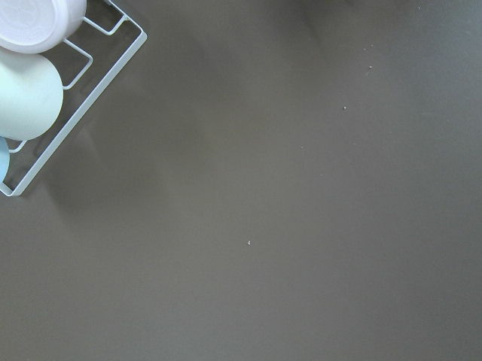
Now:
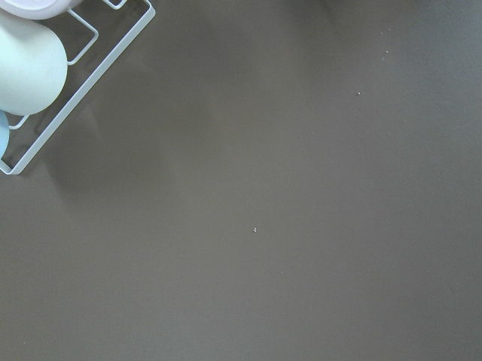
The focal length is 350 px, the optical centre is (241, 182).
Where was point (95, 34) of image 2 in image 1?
[89, 59]
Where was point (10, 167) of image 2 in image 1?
[11, 189]
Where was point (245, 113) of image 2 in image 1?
[236, 130]
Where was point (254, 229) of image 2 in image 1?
[248, 242]
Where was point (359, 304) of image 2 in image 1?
[353, 312]
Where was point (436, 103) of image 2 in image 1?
[420, 115]
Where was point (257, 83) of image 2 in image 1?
[246, 101]
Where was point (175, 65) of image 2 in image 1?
[167, 86]
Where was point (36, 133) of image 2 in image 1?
[35, 155]
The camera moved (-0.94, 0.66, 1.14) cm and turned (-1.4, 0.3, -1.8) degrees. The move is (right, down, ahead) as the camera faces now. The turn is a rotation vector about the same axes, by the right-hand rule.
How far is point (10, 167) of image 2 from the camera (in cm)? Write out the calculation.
Match in image 1: (11, 189)
Lens distortion: small
With the camera's turn undone = (11, 189) rotated by (1.4, -0.3, 1.8) degrees = (8, 173)
Parallax in y = 173 - 167 = 6 px, too small to triangulate
Depth by eye ≈ 37.6 cm
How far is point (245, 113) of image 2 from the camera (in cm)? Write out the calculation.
Match in image 1: (236, 130)
Lens distortion: small
With the camera's turn undone = (236, 130) rotated by (1.4, -0.3, 1.8) degrees = (236, 121)
Parallax in x = 236 - 245 = -9 px, too small to triangulate
Depth by eye ≈ 36.0 cm
